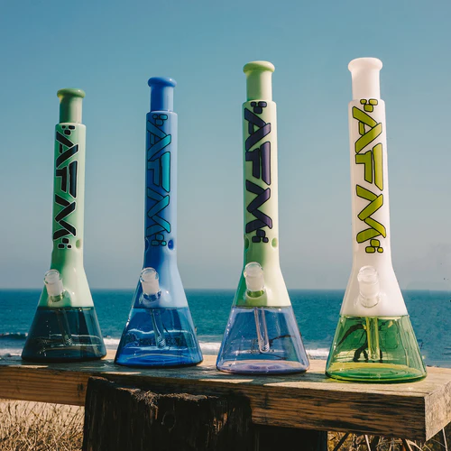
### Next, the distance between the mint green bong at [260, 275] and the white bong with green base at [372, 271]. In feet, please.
Roughly 0.5 feet.

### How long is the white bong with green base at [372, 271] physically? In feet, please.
Estimated 1.5 feet.

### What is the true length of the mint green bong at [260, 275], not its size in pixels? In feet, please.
Somewhere around 1.5 feet.

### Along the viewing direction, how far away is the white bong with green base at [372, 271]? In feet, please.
Its depth is about 4.0 feet.

